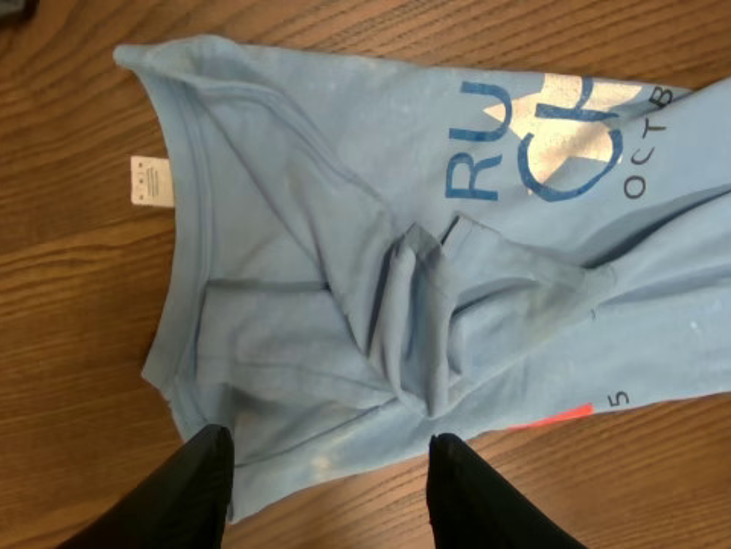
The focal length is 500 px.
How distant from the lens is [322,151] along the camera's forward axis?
0.911ft

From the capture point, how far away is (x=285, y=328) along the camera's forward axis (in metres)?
0.30

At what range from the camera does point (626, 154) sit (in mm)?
301

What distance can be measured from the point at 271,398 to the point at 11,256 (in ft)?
0.56

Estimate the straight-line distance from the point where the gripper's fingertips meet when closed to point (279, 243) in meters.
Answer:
0.20

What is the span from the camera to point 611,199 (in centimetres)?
30.5

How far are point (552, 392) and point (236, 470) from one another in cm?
20.8

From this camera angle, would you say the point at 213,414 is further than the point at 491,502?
Yes

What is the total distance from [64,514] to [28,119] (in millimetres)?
242

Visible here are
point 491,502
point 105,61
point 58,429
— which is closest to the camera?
point 491,502

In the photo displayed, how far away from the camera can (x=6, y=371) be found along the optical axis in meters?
0.28

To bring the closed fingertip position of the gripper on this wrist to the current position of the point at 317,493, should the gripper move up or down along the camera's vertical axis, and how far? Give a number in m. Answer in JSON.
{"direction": "down", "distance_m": 0.109}

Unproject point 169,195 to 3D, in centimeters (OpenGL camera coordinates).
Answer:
(-11.0, 4.4, -27.2)

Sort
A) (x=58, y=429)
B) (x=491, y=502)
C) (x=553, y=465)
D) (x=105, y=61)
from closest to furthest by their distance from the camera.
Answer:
(x=491, y=502) → (x=105, y=61) → (x=58, y=429) → (x=553, y=465)

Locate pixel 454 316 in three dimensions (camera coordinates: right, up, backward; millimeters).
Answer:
(53, -25, -303)

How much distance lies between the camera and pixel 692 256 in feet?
1.05

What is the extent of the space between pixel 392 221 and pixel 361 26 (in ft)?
0.35

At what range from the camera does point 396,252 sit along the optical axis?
0.961ft

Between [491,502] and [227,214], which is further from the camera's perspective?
[227,214]

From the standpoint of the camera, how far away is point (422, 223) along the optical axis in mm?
294

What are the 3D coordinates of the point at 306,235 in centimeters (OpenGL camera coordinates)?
(-3.4, 2.3, -28.6)

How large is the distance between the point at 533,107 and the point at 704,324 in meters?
0.18

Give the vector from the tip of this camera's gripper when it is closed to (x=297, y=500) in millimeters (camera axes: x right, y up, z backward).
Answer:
(-38, -114, -226)

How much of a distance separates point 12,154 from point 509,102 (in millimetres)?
277

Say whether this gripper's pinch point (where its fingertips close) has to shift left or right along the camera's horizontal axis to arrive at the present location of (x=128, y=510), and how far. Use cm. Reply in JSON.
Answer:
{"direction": "left", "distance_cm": 2.3}

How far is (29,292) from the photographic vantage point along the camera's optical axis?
10.69 inches
